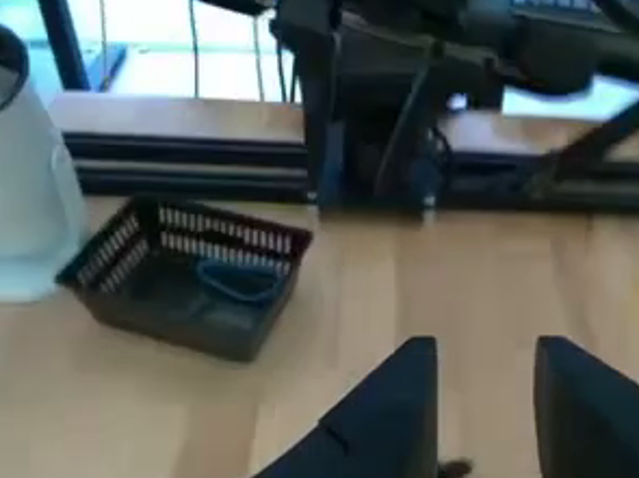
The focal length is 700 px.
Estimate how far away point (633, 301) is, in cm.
59.3
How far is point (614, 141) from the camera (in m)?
0.623
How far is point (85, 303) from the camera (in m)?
0.503
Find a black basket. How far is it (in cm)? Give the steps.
Pixel: (144, 271)
Endpoints: (86, 244), (287, 300)
Span in pixels = √((287 - 86)² + (300 - 244)²) = 209 px
Actual span ≈ 15.7 cm
Distance = focal length · actual span / span in pixels = 700 · 15.7 / 209 = 52.6 cm
